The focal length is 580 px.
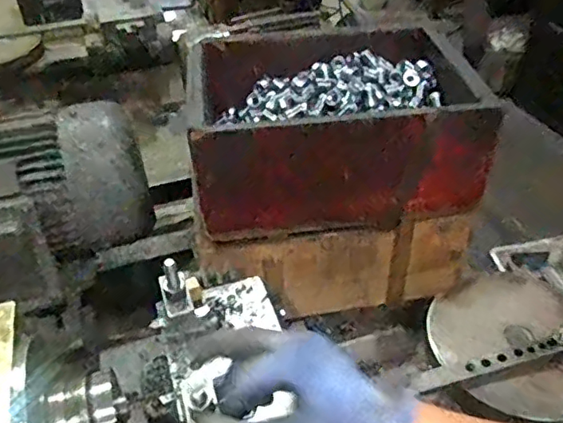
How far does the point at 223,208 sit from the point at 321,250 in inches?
5.46

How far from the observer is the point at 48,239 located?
2.246 ft

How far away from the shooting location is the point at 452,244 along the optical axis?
75.9cm

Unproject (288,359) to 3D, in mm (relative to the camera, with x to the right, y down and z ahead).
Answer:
(4, 91, 357)

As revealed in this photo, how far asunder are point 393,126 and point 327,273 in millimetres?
222

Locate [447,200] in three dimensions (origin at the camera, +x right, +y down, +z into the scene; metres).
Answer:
(0.204, -0.013, 0.713)

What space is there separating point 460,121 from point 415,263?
22.3cm

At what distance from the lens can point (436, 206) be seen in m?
0.72

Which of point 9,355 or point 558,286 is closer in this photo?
point 9,355

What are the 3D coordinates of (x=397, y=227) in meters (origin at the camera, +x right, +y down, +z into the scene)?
(0.148, 0.020, 0.740)

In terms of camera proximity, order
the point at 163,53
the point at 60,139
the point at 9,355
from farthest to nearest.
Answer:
the point at 163,53, the point at 60,139, the point at 9,355

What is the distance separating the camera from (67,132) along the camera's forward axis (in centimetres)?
70.4

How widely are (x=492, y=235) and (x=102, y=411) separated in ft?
2.23

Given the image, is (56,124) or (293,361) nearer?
(293,361)

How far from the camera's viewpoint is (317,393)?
1.155 ft

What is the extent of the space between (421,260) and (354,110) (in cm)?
22.0

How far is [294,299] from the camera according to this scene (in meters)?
0.78

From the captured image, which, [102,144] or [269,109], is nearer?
[102,144]

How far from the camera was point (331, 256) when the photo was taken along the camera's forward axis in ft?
2.48

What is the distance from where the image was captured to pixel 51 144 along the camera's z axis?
69.5 centimetres

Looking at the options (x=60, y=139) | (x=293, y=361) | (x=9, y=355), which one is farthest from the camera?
(x=60, y=139)

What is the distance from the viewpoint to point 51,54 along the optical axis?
1285mm

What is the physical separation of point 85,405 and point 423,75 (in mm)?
581
